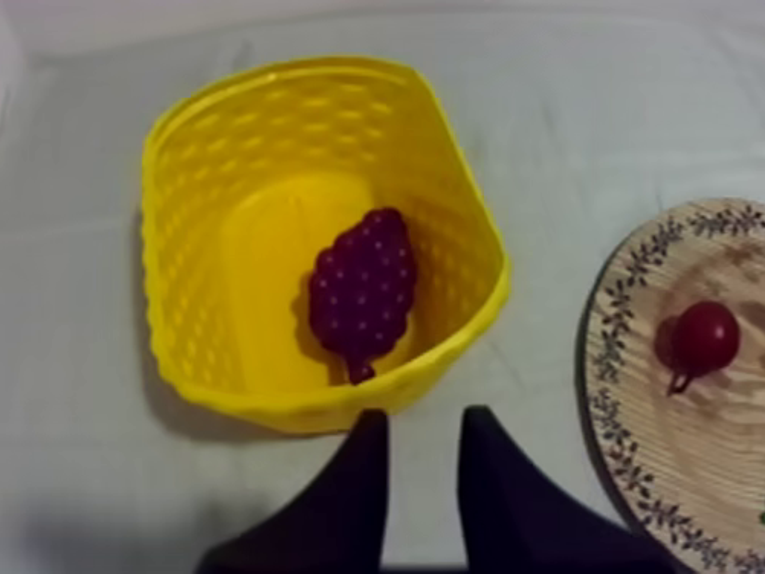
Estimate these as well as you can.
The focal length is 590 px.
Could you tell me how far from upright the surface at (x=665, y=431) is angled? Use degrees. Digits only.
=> 74
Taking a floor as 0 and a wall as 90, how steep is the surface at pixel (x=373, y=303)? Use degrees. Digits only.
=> 21
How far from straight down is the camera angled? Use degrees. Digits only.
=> 27
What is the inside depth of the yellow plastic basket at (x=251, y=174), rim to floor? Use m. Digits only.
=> 0.11
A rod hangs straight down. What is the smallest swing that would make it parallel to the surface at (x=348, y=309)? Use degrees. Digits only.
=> 77
